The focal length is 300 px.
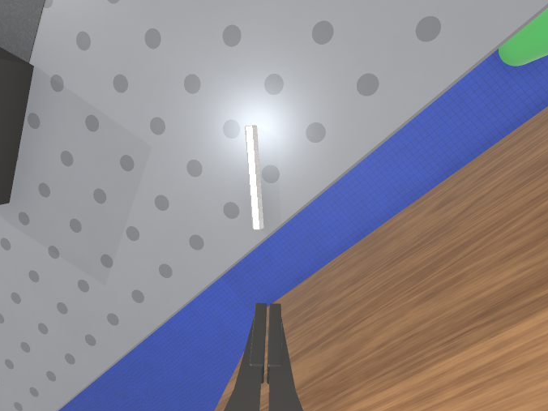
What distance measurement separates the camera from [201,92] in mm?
224

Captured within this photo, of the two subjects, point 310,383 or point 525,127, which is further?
point 525,127

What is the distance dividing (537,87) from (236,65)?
2.807 feet

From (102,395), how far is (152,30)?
168.6cm

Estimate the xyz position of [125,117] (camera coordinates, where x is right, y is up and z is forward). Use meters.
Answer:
(-0.122, 0.073, 0.245)

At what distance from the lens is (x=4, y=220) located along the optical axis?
30.8cm

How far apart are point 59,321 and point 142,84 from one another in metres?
0.269

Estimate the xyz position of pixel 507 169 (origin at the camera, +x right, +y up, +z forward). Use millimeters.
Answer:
(477, 74, 601)

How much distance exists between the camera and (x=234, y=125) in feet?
0.732

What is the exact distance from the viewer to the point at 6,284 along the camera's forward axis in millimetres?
330

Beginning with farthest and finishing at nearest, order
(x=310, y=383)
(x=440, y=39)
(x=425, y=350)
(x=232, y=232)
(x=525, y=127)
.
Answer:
(x=525, y=127) → (x=310, y=383) → (x=425, y=350) → (x=232, y=232) → (x=440, y=39)

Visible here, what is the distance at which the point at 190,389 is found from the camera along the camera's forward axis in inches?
48.46

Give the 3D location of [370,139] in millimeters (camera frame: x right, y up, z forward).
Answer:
(65, 45, 201)

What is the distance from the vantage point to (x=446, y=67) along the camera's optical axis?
0.181 m

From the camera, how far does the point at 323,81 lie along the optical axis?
0.201 m

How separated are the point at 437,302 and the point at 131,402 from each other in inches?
57.86

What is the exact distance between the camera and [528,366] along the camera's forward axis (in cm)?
26.4

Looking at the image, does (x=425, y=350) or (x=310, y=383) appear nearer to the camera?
(x=425, y=350)

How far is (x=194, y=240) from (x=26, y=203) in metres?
0.183

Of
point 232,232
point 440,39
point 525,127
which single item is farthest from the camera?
point 525,127

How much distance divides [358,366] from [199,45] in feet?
1.472

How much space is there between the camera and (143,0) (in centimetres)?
21.9
